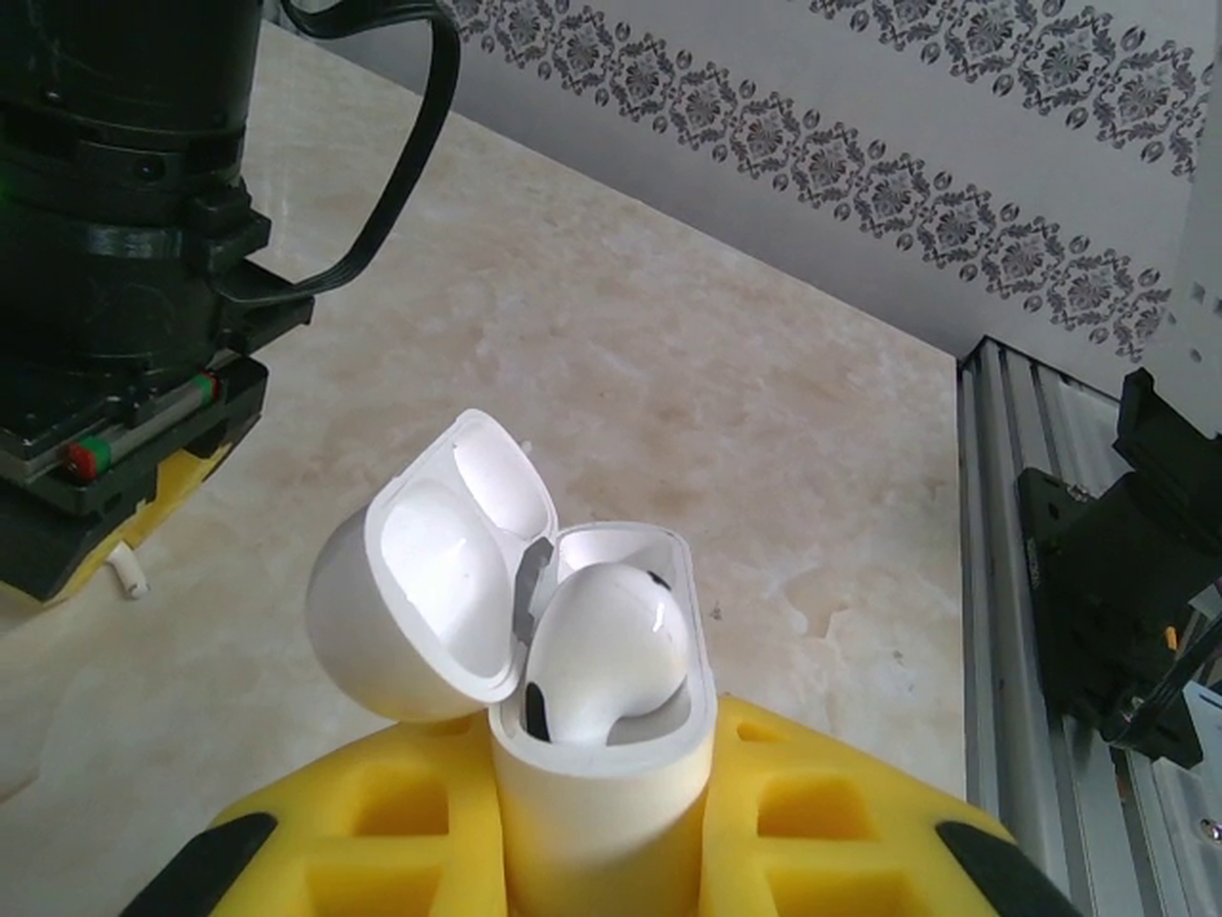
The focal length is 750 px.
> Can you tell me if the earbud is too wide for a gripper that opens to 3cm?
no
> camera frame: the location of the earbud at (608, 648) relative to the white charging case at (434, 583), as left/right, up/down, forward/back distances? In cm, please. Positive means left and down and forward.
[-1.6, 0.5, -0.2]
